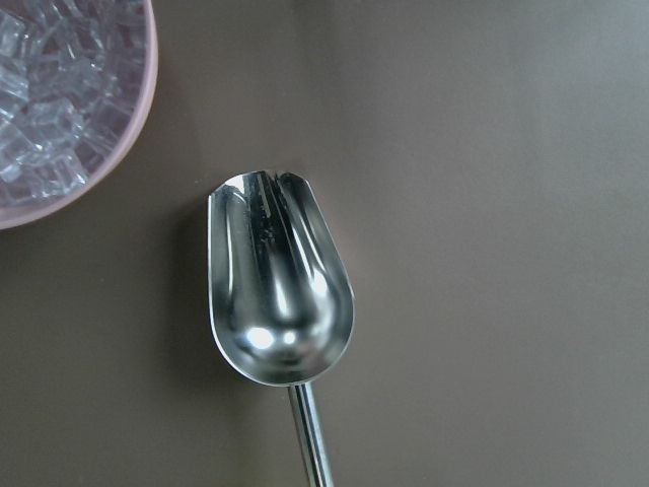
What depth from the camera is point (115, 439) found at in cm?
35.4

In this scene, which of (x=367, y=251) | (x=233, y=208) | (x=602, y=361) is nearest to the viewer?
(x=233, y=208)

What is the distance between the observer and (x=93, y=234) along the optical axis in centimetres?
33.3

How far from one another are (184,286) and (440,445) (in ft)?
0.780

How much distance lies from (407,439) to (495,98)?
0.886ft

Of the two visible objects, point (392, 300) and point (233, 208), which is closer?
point (233, 208)

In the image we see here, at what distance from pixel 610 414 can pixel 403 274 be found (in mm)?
214

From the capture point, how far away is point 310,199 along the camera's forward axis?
32.7 centimetres

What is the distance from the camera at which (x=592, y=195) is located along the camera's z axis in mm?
358

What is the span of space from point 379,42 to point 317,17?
0.046 m

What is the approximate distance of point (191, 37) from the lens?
32.1 centimetres

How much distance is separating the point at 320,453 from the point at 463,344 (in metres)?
0.137

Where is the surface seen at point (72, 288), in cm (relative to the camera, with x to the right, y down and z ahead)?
(-18.2, 3.4, 33.7)

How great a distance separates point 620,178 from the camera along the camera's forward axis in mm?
358

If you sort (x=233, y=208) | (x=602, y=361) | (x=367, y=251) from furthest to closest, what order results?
1. (x=602, y=361)
2. (x=367, y=251)
3. (x=233, y=208)

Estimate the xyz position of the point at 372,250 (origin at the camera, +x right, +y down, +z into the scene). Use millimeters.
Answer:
(35, 6, 350)

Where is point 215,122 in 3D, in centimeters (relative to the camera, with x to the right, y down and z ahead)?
(-7.7, -8.4, 32.9)

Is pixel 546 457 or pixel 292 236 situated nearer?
pixel 292 236

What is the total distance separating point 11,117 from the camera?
0.306 metres

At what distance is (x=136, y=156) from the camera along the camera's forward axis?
12.92 inches

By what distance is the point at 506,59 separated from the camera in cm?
33.9

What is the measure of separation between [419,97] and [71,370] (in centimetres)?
32.3

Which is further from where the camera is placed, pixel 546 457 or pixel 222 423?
pixel 546 457
